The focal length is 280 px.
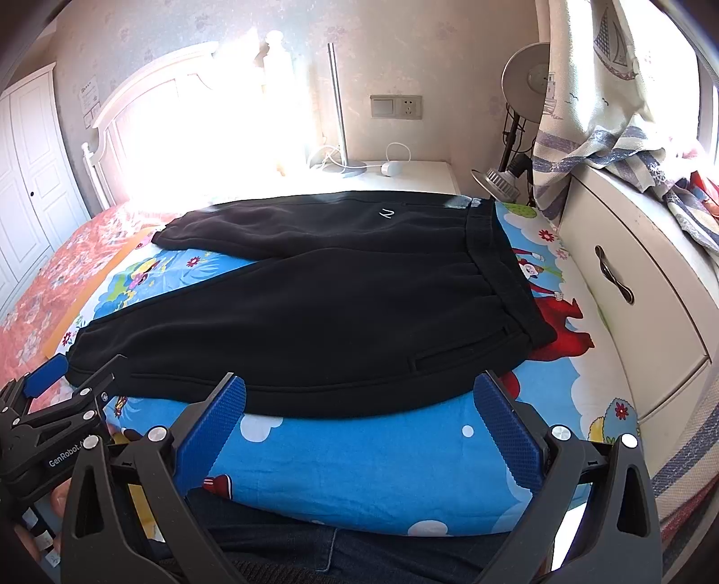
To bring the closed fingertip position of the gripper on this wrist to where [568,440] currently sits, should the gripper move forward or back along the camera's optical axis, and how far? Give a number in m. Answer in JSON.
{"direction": "back", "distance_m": 0.072}

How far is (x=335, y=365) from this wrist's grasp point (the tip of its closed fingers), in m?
0.170

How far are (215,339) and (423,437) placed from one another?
0.926 feet

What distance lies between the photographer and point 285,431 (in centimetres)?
25.6

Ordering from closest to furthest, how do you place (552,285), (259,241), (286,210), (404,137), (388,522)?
(388,522)
(552,285)
(259,241)
(286,210)
(404,137)

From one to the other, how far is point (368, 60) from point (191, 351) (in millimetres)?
969

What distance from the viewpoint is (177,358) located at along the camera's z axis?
315mm

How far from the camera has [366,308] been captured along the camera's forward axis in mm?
338

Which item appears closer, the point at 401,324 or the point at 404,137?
the point at 401,324

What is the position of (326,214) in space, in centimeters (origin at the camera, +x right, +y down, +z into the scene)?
(-7.2, -17.0, 53.8)

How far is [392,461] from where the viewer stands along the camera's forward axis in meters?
0.228

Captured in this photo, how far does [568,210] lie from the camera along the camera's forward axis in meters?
0.422

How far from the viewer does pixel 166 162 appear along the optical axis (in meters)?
0.971

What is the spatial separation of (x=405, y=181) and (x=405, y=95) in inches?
13.46

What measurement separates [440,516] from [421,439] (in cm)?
8.2

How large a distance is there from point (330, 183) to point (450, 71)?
57.6cm

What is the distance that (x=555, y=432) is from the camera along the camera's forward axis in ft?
0.204

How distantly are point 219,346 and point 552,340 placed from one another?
1.396ft

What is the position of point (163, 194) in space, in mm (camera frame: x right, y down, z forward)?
(-910, -481, 970)

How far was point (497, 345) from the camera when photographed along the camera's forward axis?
11.27 inches

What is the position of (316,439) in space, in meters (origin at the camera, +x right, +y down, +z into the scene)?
(-0.045, 0.141, 0.250)

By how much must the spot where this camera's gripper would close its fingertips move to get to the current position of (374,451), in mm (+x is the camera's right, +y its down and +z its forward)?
(11, 110, 108)

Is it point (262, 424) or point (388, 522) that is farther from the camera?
point (262, 424)

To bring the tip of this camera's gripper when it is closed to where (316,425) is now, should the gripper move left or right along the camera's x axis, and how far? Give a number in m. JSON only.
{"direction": "left", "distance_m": 0.047}

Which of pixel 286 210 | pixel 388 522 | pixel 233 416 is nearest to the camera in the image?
pixel 233 416

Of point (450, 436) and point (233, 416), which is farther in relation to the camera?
point (450, 436)

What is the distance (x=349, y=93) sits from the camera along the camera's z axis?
0.768 metres
